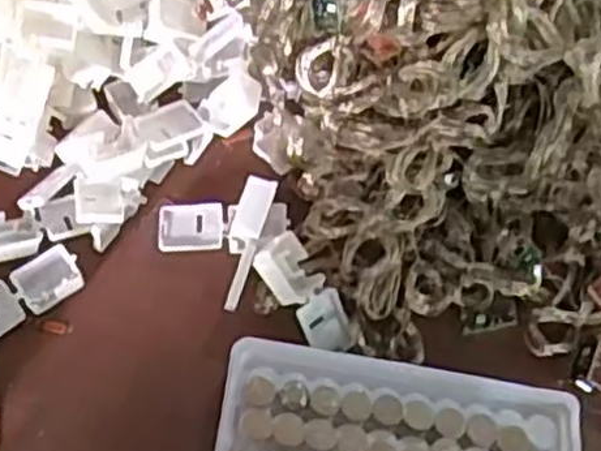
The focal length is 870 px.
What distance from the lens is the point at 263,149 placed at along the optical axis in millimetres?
383

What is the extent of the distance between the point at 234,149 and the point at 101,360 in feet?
0.37

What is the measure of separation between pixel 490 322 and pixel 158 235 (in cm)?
14.1

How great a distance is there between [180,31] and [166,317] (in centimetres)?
12.1

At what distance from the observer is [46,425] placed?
33.4cm

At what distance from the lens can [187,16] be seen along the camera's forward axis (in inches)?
14.68

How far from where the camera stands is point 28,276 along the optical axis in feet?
1.16

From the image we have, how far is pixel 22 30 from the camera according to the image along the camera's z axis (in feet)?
1.15

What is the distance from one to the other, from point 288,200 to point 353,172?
0.03 m

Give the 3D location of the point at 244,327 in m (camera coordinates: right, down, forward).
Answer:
(-0.023, 0.042, 0.361)

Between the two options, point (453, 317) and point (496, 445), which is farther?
point (453, 317)

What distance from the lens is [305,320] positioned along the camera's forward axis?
1.151ft

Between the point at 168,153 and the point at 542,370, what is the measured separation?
17.8cm

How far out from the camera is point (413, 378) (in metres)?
0.34

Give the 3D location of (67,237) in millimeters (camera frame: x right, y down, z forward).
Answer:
(-98, 5, 359)

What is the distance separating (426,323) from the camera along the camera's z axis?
1.198ft

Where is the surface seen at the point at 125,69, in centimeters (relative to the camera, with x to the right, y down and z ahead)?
(-7.5, -6.7, 37.1)

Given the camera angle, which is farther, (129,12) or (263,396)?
(129,12)

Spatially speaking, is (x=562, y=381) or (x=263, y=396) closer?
(x=263, y=396)

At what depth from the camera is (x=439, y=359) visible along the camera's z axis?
0.37m

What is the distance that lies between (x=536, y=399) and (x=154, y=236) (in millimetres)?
166
